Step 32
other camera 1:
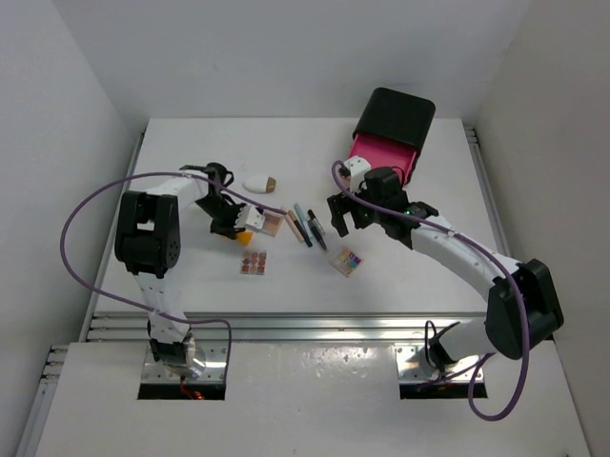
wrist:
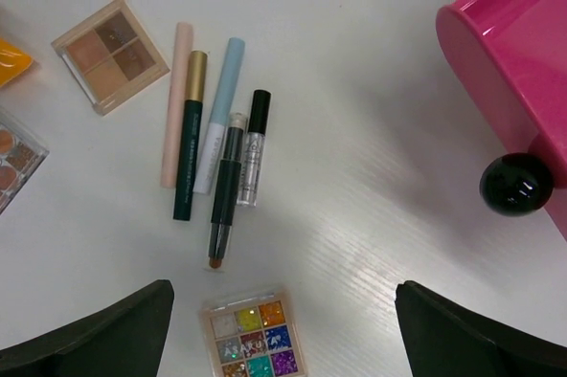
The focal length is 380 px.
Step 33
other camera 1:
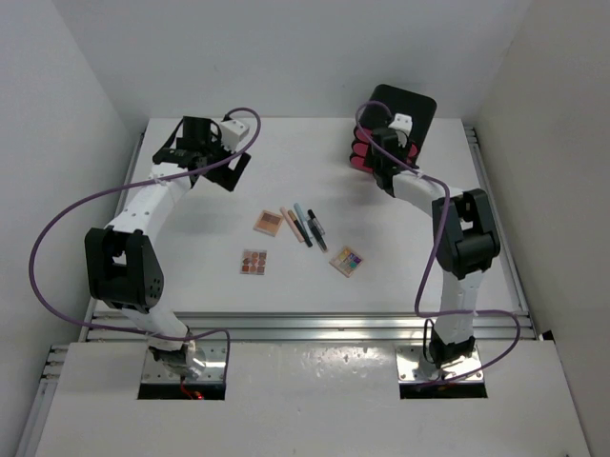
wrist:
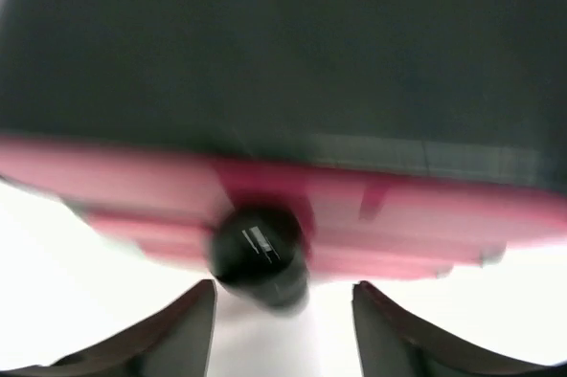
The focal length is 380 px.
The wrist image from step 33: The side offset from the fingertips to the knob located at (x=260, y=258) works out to 0.2 inches to the left.
